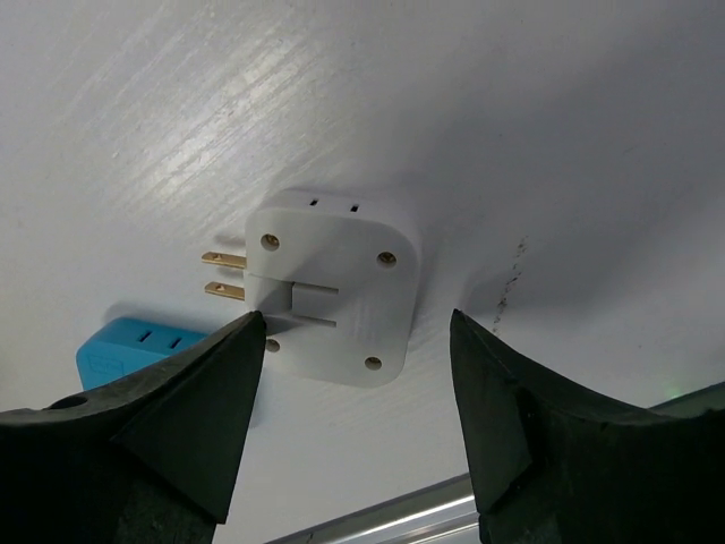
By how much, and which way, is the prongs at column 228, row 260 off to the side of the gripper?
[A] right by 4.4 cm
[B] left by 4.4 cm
[B] left by 4.4 cm
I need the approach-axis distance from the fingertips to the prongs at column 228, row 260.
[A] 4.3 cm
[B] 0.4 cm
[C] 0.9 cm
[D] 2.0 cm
[D] 2.0 cm
